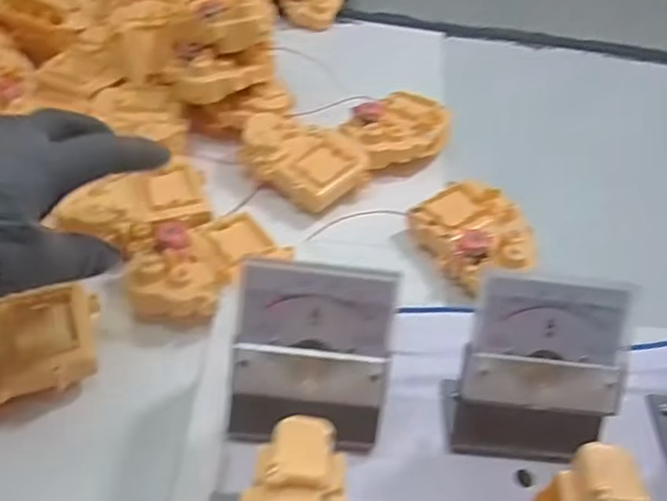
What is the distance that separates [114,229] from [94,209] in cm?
1.8

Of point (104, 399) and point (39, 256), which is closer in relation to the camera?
point (39, 256)

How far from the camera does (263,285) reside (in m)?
0.258

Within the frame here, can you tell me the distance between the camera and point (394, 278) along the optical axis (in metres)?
0.256

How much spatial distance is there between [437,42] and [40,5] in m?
0.399

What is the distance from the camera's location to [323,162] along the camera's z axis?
49.2 centimetres

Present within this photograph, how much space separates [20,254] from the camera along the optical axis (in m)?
0.273

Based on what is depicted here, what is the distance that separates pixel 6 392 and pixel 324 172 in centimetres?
25.5

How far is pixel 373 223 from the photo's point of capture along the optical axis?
1.593 feet

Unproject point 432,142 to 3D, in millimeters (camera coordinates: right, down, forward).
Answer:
(83, -90, 537)

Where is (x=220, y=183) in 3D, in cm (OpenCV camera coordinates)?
(-9.0, -5.3, 52.1)

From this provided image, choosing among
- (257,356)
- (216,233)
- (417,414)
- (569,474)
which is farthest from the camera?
(216,233)

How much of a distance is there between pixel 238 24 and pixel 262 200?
0.444 ft

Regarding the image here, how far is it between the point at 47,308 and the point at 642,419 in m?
0.322

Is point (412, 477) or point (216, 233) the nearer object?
point (412, 477)

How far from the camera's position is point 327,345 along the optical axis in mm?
263

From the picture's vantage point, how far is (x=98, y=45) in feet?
1.896

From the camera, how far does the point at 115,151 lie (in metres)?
0.329

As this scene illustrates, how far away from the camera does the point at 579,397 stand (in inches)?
10.60

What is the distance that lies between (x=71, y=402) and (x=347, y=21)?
526 mm

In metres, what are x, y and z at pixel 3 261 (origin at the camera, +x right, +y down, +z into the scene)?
(-0.133, 0.004, 0.266)

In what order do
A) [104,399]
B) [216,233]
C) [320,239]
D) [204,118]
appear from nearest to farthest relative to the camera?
1. [104,399]
2. [216,233]
3. [320,239]
4. [204,118]

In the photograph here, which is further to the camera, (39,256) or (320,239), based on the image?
(320,239)
